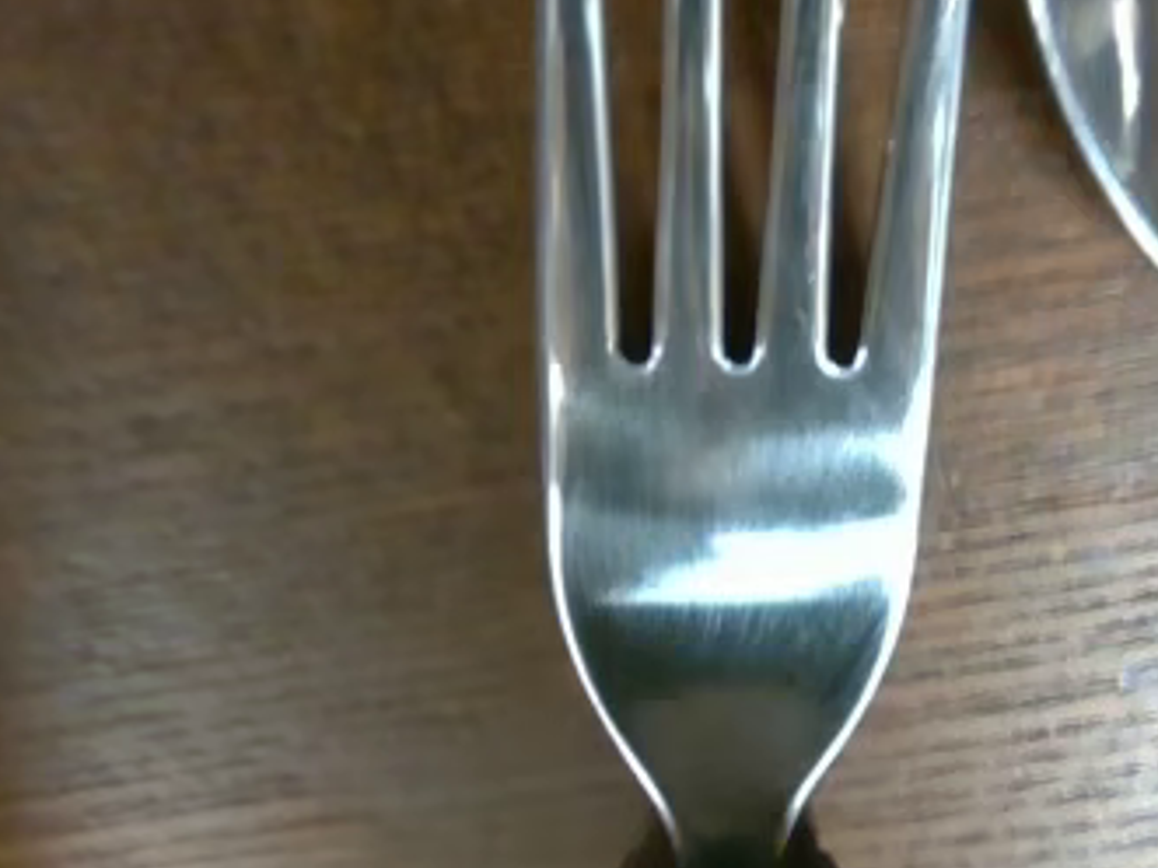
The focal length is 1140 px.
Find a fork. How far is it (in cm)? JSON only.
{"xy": [736, 470], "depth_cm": 7.8}
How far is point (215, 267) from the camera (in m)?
0.079
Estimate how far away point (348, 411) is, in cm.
8.3
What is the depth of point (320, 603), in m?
0.089
